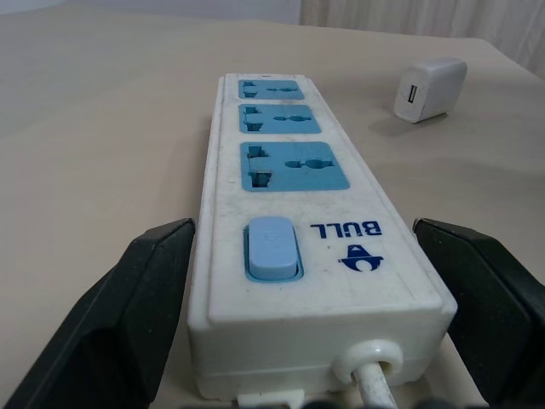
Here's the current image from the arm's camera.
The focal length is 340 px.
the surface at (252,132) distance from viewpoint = 13.8 centimeters.
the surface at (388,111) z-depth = 25.5 centimeters.
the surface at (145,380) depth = 6.6 centimeters.
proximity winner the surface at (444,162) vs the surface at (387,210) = The surface at (387,210).
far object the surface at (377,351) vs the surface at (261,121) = The surface at (261,121).
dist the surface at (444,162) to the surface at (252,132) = 11.8 centimeters.
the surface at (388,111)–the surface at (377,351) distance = 22.0 centimeters.
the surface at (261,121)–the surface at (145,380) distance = 11.1 centimeters.
